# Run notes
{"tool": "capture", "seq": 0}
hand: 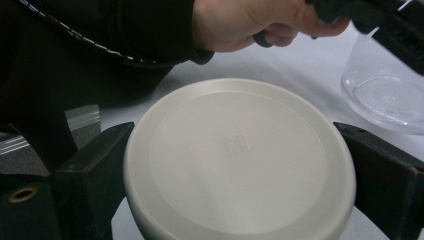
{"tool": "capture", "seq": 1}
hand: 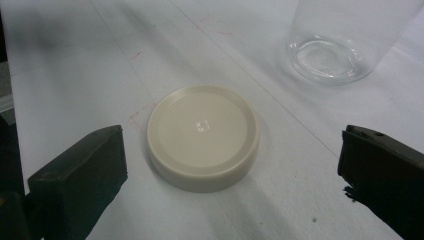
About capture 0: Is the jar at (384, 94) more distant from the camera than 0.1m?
Yes.

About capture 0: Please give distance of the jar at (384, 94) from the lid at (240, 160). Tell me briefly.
0.245m

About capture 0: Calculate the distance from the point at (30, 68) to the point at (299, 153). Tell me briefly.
~0.274m

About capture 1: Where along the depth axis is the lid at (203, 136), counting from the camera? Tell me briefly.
About 0.151m.

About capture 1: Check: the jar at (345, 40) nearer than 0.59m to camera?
Yes.

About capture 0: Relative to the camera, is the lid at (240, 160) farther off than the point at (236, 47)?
No.

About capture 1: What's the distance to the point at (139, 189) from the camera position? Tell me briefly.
Maybe 0.150m.

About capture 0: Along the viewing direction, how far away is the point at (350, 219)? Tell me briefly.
Looks like 0.154m.

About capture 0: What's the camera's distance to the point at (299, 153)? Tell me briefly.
Around 0.074m.

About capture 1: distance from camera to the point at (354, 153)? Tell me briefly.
Roughly 0.072m.

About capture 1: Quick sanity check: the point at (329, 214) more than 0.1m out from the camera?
Yes.

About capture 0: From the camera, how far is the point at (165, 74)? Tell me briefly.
Roughly 0.260m from the viewpoint.

